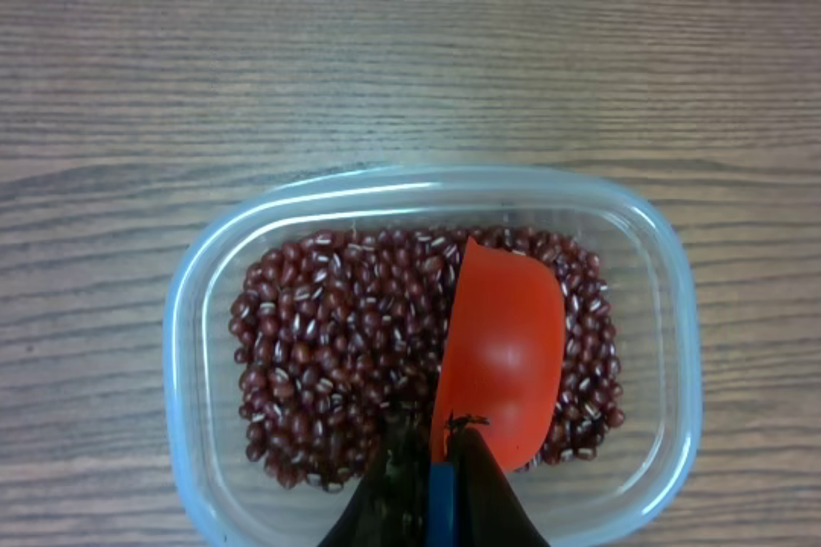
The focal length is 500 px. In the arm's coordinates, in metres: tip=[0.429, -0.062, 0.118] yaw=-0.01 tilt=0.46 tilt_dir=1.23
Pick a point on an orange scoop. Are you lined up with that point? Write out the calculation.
Orange scoop: pixel (505, 341)
Going straight down, the gripper lands at: (412, 370)
Error right in the image ~ 0.017 m
Error up in the image ~ 0.018 m
Image right, in the arm's axes = (cos(yaw), sin(yaw)) = (cos(-0.01), sin(-0.01)) = (1.000, -0.010)
Image up, in the arm's axes = (-sin(yaw), cos(yaw)) = (0.010, 1.000)
Move = error right * image right + error up * image up = 0.017 * (1.000, -0.010) + 0.018 * (0.010, 1.000) = (0.017, 0.018) m
Target = tip + move = (0.429, -0.062) + (0.017, 0.018) = (0.446, -0.044) m
Distance to move = sqrt(0.017**2 + 0.018**2) = 0.025 m
Lined up (within 0.02 m)? 0.025 >= 0.02, so no
